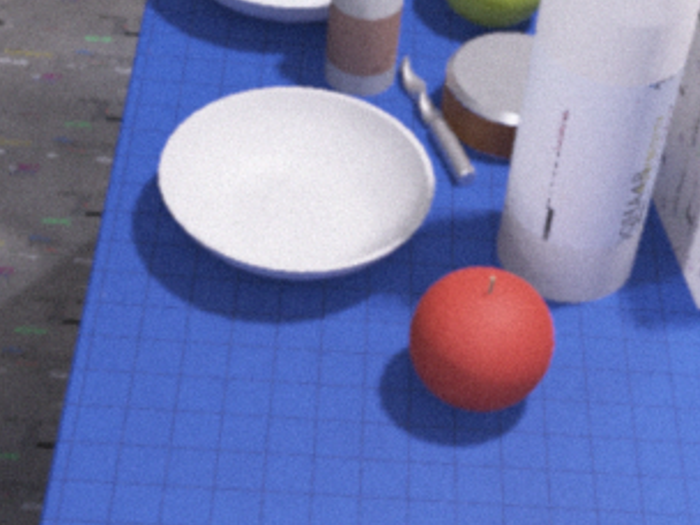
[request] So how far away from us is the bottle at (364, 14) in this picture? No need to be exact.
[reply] 99 centimeters
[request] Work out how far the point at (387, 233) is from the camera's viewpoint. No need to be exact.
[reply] 93 centimeters
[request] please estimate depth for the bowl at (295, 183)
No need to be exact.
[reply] 96 centimeters
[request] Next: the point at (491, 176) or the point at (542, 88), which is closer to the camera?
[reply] the point at (542, 88)
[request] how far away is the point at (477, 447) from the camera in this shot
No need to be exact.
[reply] 84 centimeters
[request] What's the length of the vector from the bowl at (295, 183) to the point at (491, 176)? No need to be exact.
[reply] 11 centimeters
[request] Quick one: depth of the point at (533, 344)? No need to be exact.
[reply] 82 centimeters
